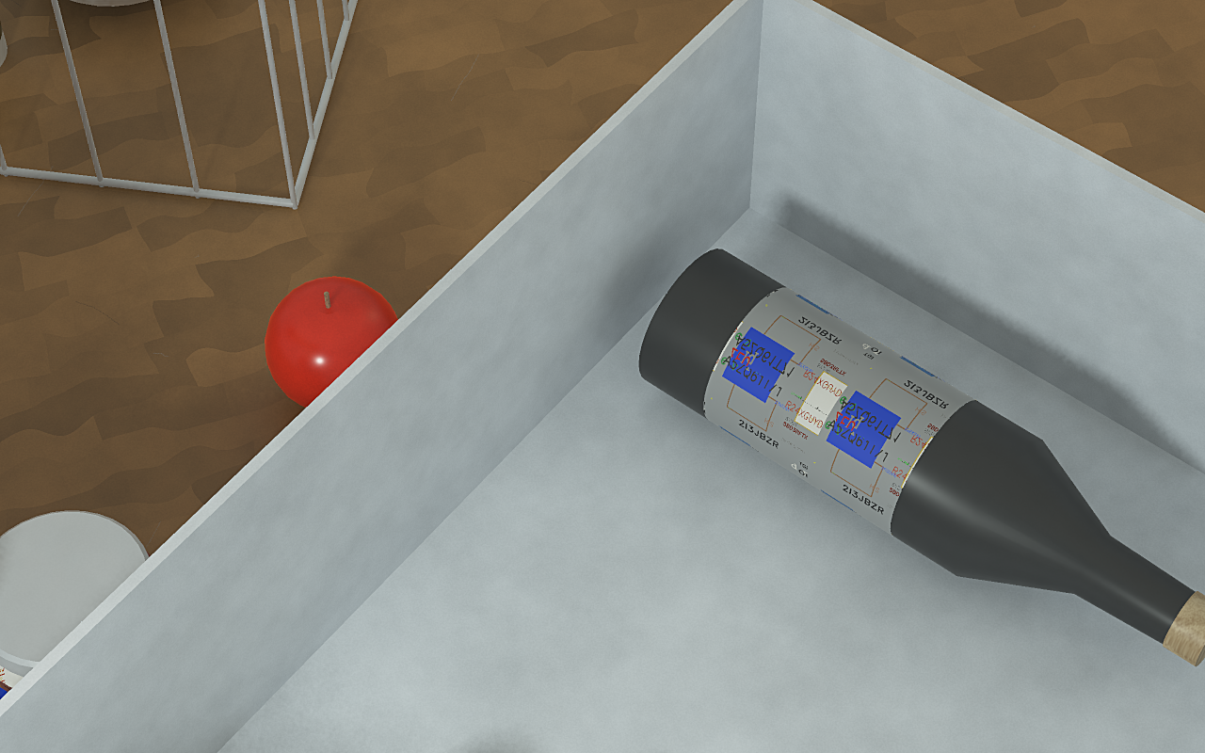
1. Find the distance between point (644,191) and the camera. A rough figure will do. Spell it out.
One hundred twenty-one centimetres
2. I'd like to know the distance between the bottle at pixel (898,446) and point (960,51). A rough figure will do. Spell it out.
Thirty-three centimetres
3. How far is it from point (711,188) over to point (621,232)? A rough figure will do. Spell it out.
Eight centimetres
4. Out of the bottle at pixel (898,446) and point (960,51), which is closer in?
The bottle at pixel (898,446)
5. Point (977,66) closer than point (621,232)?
Nope
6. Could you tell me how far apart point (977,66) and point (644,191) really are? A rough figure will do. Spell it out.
Twenty-eight centimetres
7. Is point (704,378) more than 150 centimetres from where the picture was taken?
Nope
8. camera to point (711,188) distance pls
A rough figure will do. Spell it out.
One hundred twenty-eight centimetres
